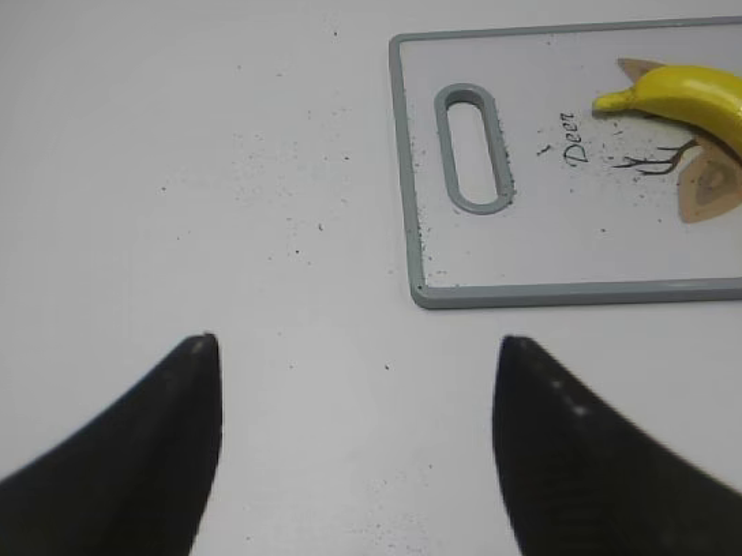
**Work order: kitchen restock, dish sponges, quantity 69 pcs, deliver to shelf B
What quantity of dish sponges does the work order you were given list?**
69 pcs

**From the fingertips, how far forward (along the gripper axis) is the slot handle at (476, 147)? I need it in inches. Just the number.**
12.7

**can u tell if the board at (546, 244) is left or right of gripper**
right

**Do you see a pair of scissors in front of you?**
No, there are no scissors.

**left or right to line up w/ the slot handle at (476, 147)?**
right

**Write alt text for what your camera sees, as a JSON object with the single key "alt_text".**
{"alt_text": "A yellow banana on a white board with a grey rim and a printed picture, on a speckled white surface, with two dark gripper fingers in the foreground."}

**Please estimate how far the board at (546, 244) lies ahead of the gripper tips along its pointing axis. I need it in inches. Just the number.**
10.0

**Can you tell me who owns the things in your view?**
I can't tell that from the photo.

